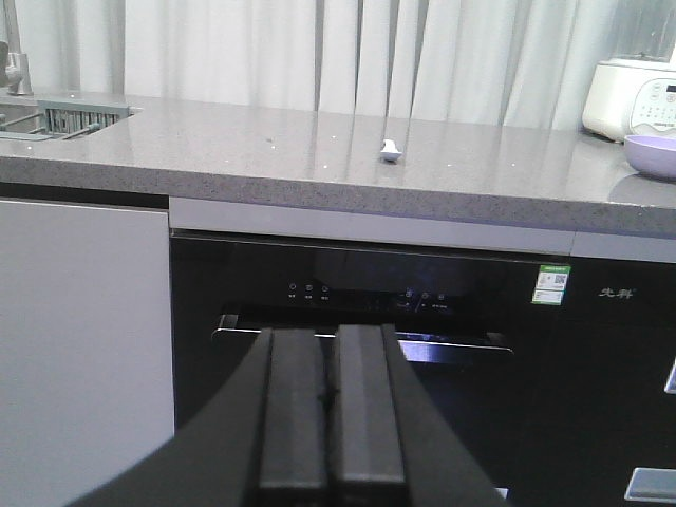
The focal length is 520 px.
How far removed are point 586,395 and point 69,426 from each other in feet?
2.829

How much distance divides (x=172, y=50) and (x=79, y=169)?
68.8 centimetres

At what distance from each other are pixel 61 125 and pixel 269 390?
1268 millimetres

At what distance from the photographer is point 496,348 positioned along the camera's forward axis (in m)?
0.789

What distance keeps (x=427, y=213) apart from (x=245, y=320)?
31.7 centimetres

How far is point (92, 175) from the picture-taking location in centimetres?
73.8

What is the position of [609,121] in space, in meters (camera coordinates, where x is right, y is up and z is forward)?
(0.639, 0.249, 1.190)

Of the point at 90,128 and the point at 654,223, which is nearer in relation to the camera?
the point at 654,223

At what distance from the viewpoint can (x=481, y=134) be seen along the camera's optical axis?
1.188m

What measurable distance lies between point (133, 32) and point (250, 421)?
1383mm

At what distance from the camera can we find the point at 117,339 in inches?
32.39

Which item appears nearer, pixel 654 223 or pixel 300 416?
pixel 300 416

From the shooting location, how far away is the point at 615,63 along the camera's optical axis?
46.54 inches

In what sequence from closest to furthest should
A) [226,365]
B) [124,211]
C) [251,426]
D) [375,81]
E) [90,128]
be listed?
[251,426] → [124,211] → [226,365] → [90,128] → [375,81]

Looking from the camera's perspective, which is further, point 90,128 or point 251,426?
point 90,128

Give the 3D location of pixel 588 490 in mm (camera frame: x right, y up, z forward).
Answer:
(473, -466, 951)

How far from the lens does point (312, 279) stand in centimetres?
78.6

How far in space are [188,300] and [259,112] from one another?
59.6cm

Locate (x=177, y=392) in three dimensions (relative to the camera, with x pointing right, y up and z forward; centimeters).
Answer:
(-24.1, -26.1, 85.5)

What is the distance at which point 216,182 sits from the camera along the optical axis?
2.424 ft

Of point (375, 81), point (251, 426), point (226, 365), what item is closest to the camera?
point (251, 426)

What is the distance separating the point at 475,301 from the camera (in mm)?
801

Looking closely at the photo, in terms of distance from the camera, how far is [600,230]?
76.7cm
